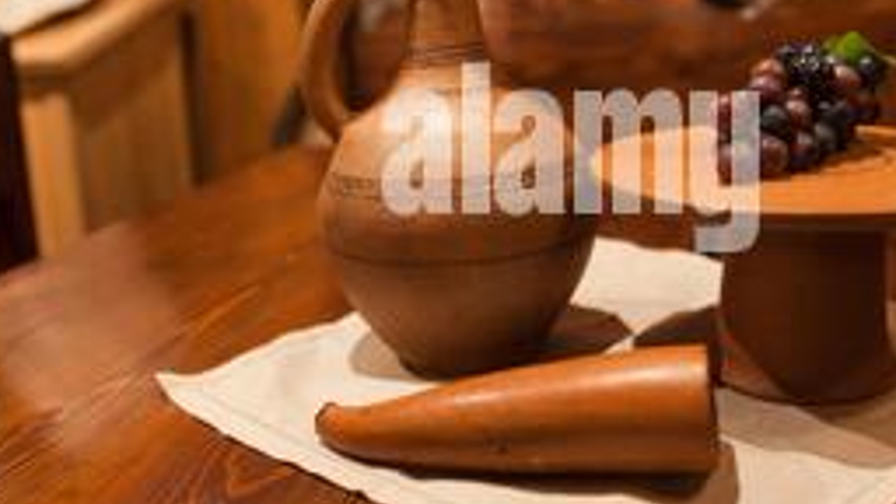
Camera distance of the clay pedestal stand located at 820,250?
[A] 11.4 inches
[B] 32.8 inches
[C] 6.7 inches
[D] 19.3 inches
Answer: [B]
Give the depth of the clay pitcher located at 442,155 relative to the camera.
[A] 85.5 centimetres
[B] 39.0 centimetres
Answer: [A]
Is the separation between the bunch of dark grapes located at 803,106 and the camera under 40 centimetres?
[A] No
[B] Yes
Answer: [A]
